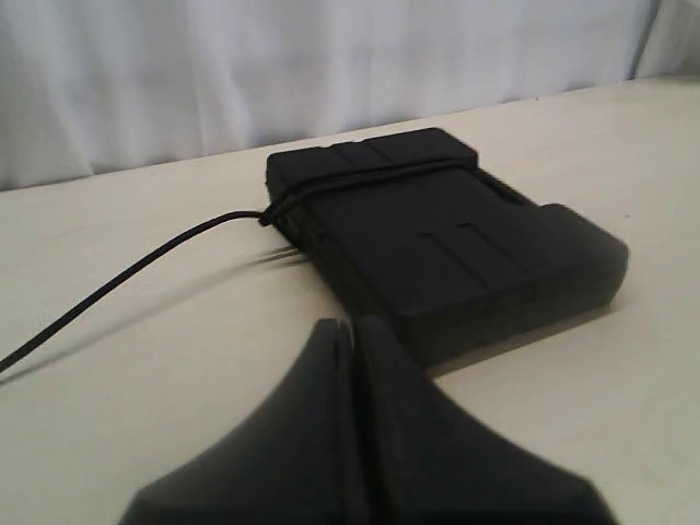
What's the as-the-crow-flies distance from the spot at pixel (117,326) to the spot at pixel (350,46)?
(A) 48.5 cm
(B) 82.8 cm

(A) 48.5 cm

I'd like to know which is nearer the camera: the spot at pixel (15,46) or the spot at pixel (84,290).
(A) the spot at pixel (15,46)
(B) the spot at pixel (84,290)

(B) the spot at pixel (84,290)

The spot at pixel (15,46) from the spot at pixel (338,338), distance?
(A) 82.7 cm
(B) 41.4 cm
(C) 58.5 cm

(C) 58.5 cm

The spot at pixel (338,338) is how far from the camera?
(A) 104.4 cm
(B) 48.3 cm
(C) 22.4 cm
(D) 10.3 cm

(D) 10.3 cm

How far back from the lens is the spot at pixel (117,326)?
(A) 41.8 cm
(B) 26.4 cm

(A) 41.8 cm

